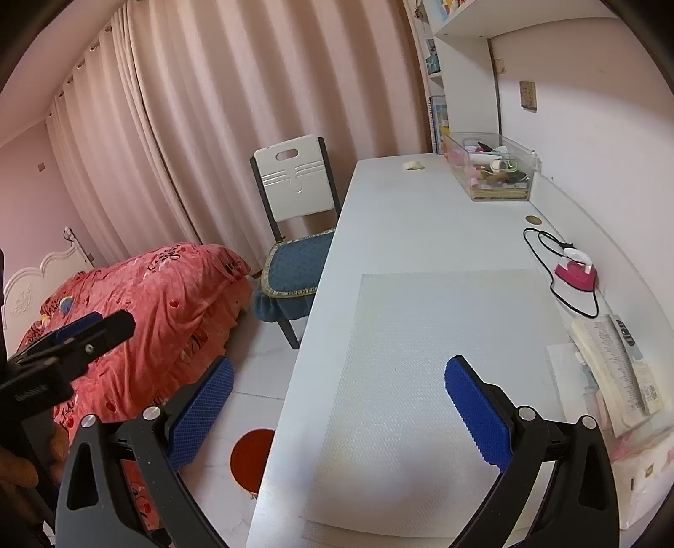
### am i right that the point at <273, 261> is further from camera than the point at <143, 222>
No.

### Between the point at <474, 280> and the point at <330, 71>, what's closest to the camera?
The point at <474, 280>.

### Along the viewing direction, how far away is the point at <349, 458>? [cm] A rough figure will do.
25 centimeters.

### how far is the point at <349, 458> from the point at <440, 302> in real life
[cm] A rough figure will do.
27 centimeters.

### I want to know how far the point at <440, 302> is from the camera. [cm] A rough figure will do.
40 centimeters.

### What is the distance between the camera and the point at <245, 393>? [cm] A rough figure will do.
113 centimeters.

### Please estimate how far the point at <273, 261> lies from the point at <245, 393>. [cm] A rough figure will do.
65 centimeters.

